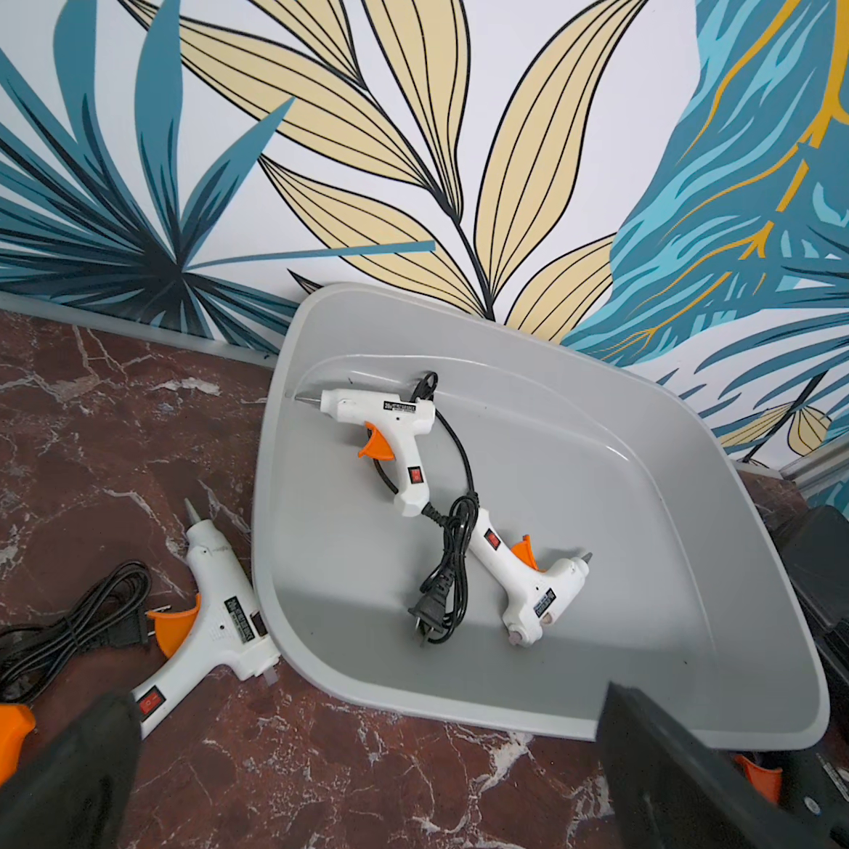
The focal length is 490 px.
To be in line with the small white glue gun located at column 396, row 419, the fingertips should slide 1 inch right.
